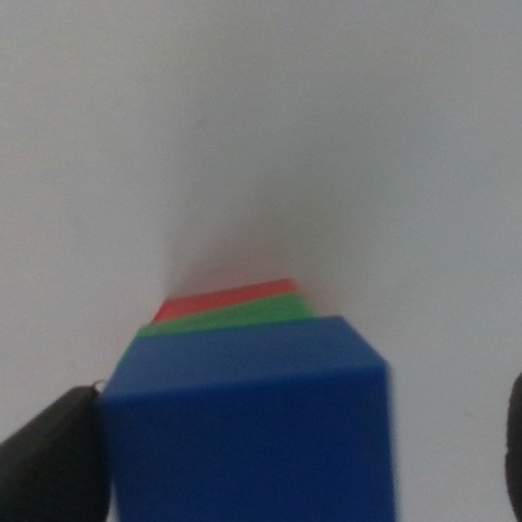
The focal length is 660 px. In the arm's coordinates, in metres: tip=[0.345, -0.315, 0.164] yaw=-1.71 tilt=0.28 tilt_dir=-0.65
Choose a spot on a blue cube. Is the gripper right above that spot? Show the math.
Blue cube: at (250, 427)
Where the gripper would land: (301, 419)
Gap right in the image ≈ -0.010 m
Gap up in the image ≈ 0.000 m
Image right, in the arm's axes = (cos(yaw), sin(yaw)) = (cos(-1.71), sin(-1.71)) = (-0.139, -0.990)
Image up, in the arm's axes = (-sin(yaw), cos(yaw)) = (0.990, -0.139)
Move = gap right × image right + gap up × image up = -0.010 × (-0.139, -0.990) + 0.000 × (0.990, -0.139) = (0.001, 0.010) m
Goal = tip + move = (0.345, -0.315) + (0.001, 0.010) = (0.346, -0.305) m
Length of the move = √(0.001² + 0.010²) = 0.010 m
Lined up (within 0.02 m)? 0.010 < 0.02, so yes
